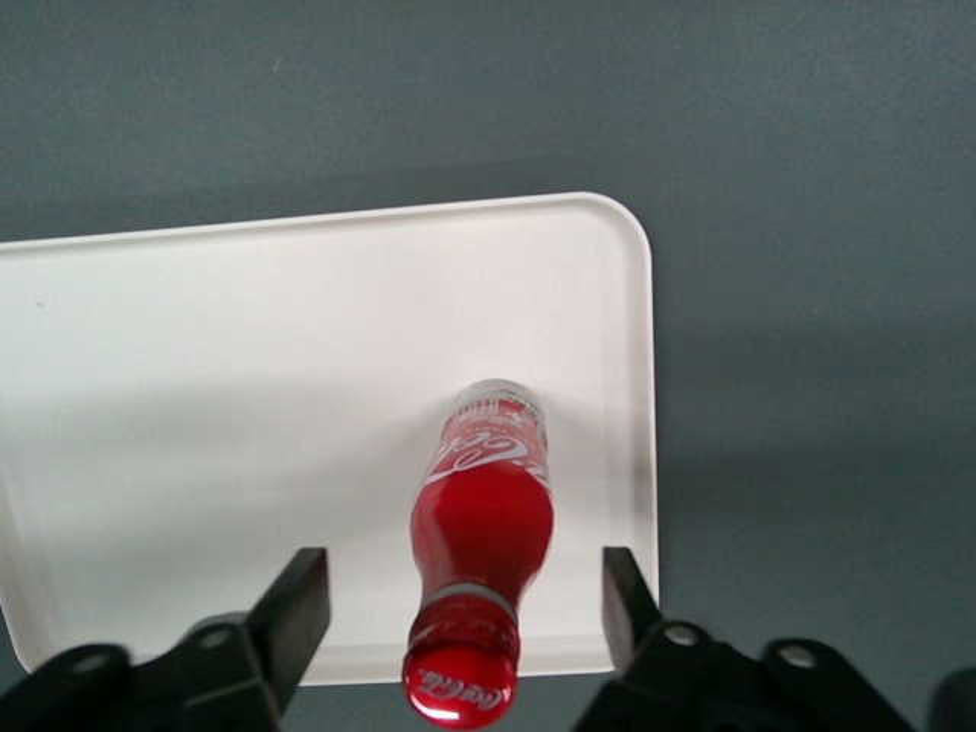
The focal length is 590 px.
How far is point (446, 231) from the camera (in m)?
0.295
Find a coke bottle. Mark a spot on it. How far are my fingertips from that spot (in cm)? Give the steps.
Where the fingertips would meet: pixel (458, 568), depth: about 15.5 cm
Coke bottle: pixel (481, 534), depth: about 18.0 cm
Ahead = object depth - fingertip depth = 18.0 - 15.5 = 2.5 cm
Right of the fingertips: about 0.5 cm
Down from the fingertips: about -0.2 cm
Straight-line distance = sqrt(ahead^2 + right^2 + down^2) = sqrt(2.5^2 + 0.5^2 + (-0.2)^2) = 2.6 cm
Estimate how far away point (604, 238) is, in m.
0.293
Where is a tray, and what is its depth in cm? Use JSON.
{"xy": [231, 383], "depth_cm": 31.6}
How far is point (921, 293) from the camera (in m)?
0.297
